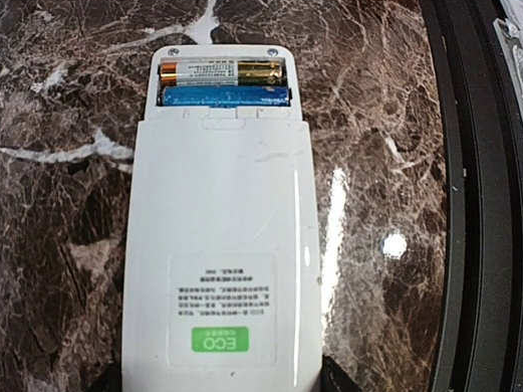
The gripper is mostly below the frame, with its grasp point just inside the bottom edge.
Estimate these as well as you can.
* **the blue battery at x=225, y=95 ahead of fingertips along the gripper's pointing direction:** 52 millimeters.
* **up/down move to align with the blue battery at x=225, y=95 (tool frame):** Up 72 millimeters.
